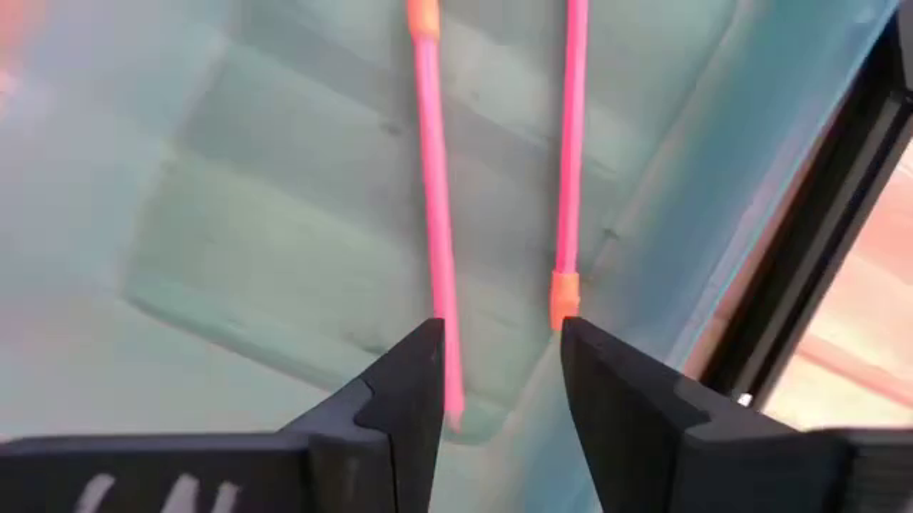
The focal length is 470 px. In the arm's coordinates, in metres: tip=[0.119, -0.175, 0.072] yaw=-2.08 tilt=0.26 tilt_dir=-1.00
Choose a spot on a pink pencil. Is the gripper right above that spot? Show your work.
Pink pencil: pixel (442, 275)
Spot straight below the gripper: (463, 275)
Offset right in the picture ≈ -0.009 m
Offset up in the picture ≈ 0.001 m
Picture right, in the arm's axes = (cos(yaw), sin(yaw)) = (cos(-2.08), sin(-2.08)) = (-0.487, -0.873)
Picture up, in the arm's axes = (-sin(yaw), cos(yaw)) = (0.873, -0.487)
Move = offset right × picture right + offset up × picture up = -0.009 × (-0.487, -0.873) + 0.001 × (0.873, -0.487) = (0.005, 0.007) m
Target = tip + move = (0.119, -0.175) + (0.005, 0.007) = (0.124, -0.168) m
Length of the move = √(0.005² + 0.007²) = 0.009 m
Lined up (within 0.02 m)? 0.009 < 0.02, so yes
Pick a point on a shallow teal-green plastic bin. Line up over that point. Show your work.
Shallow teal-green plastic bin: pixel (214, 265)
Spot straight below the gripper: (463, 275)
Offset right in the picture ≈ -0.097 m
Offset up in the picture ≈ 0.005 m
Picture right, in the arm's axes = (cos(yaw), sin(yaw)) = (cos(-2.08), sin(-2.08)) = (-0.487, -0.873)
Picture up, in the arm's axes = (-sin(yaw), cos(yaw)) = (0.873, -0.487)
Move = offset right × picture right + offset up × picture up = -0.097 × (-0.487, -0.873) + 0.005 × (0.873, -0.487) = (0.052, 0.082) m
Target = tip + move = (0.119, -0.175) + (0.052, 0.082) = (0.171, -0.093) m
Length of the move = √(0.052² + 0.082²) = 0.097 m
Lined up before moving (within 0.02 m)? 0.097 ≥ 0.02, so no
